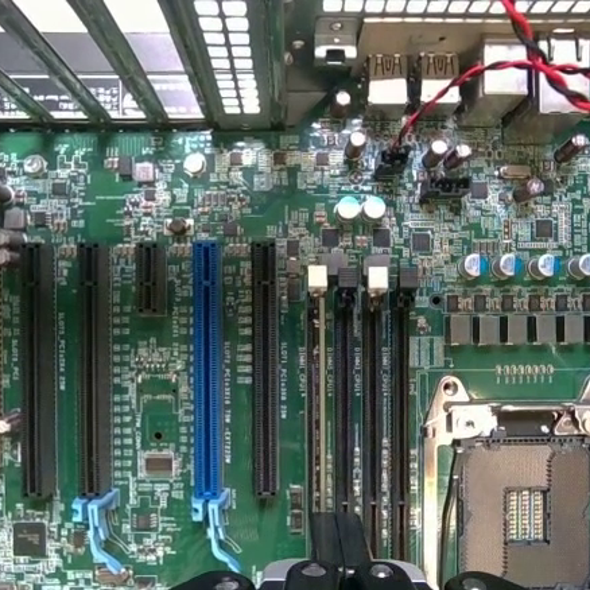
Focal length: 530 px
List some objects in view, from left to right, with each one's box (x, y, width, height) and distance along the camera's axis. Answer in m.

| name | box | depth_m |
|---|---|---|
| black PCIe slot | [19, 244, 38, 254] | 0.191 |
| black PCIe slot | [77, 244, 35, 253] | 0.191 |
| black RAM slot | [135, 242, 33, 75] | 0.190 |
| black PCIe slot | [251, 241, 29, 257] | 0.187 |
| silver cylindrical capacitor | [345, 129, 23, 33] | 0.185 |
| silver cylindrical capacitor | [422, 140, 28, 30] | 0.186 |
| silver cylindrical capacitor | [442, 144, 31, 26] | 0.186 |
| silver cylindrical capacitor | [458, 253, 24, 27] | 0.189 |
| silver cylindrical capacitor | [511, 178, 35, 25] | 0.185 |
| silver cylindrical capacitor | [527, 253, 29, 27] | 0.189 |
| silver cylindrical capacitor | [554, 133, 36, 31] | 0.185 |

